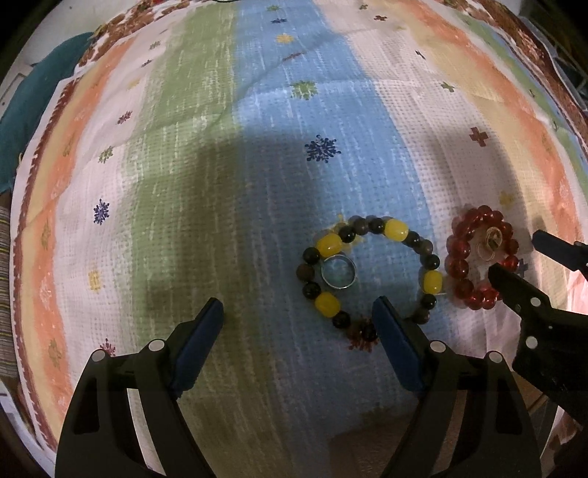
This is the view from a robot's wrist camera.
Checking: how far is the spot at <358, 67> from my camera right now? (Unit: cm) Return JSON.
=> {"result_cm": 15.2}
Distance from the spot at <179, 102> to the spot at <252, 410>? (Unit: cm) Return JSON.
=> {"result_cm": 24.6}
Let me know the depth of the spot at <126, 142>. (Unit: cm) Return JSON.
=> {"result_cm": 15.0}
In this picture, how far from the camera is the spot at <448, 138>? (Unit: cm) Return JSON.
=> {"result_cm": 13.5}
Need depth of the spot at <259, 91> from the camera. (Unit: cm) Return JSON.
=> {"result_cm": 15.2}
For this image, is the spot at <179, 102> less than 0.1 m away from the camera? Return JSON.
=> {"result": false}
